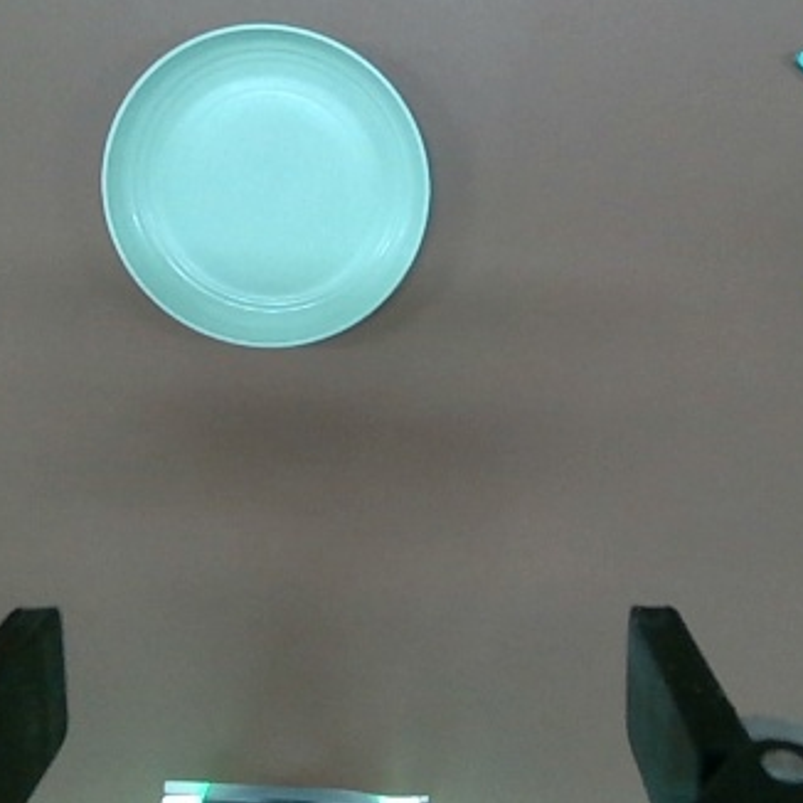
For my lab report, what is the width of the green plate near (267, 188)?
A: 104 mm
B: 385 mm
C: 200 mm
Answer:
C
